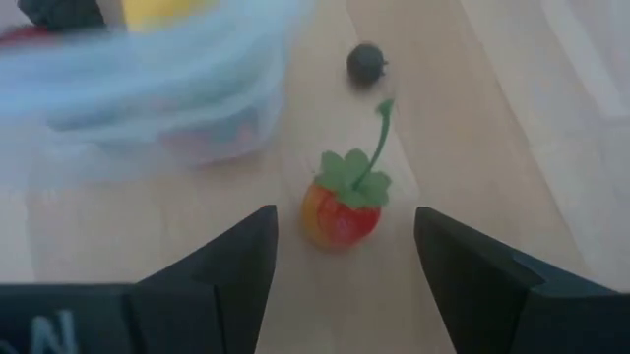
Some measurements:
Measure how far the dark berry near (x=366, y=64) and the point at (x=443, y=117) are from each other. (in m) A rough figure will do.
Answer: 0.04
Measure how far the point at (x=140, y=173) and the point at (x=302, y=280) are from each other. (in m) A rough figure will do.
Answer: 0.07
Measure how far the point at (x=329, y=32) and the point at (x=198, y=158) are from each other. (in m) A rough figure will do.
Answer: 0.08
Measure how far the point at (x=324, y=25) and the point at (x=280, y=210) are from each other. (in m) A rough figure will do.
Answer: 0.09
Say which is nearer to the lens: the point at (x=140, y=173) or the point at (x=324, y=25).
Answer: point at (x=140, y=173)
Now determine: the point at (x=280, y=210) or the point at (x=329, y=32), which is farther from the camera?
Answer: point at (x=329, y=32)
